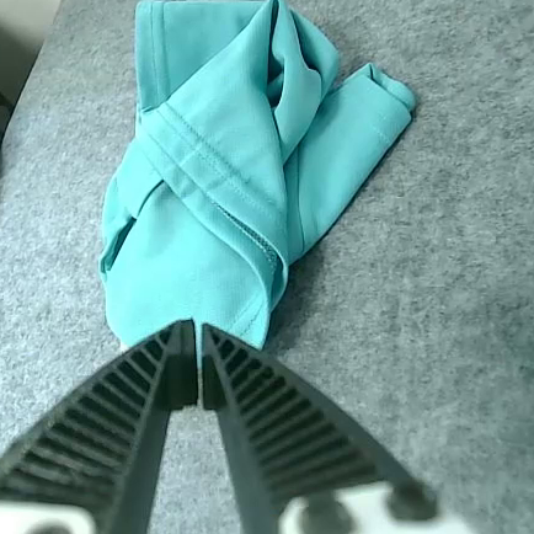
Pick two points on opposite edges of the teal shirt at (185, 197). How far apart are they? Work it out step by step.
Actual span: about 18.4 cm
Edge pixels: (106, 317), (304, 17)
Span in the image = sqrt((304 - 106)^2 + (317 - 17)^2) = 359 px
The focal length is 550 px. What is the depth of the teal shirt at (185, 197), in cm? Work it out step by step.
Depth = focal length * actual span / span in the image = 550 * 18.4 / 359 = 28.2 cm
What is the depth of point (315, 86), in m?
0.273
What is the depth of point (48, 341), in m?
0.344
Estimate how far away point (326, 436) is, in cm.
9.3
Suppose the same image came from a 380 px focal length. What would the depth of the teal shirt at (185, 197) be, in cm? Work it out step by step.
Depth = focal length * actual span / span in the image = 380 * 18.4 / 359 = 19.5 cm
